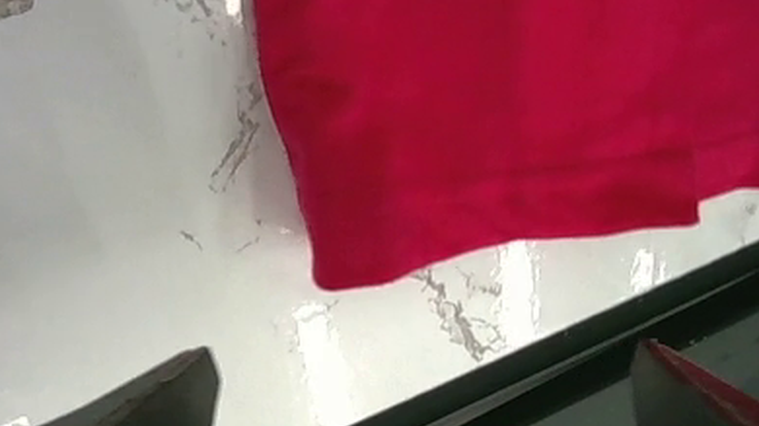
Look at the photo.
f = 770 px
lateral offset of the crimson red t-shirt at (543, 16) from the gripper fingers in mm? Count right as positive.
=> 32
how far ahead of the gripper tips is the crimson red t-shirt along its axis
I need it in mm.
=> 94
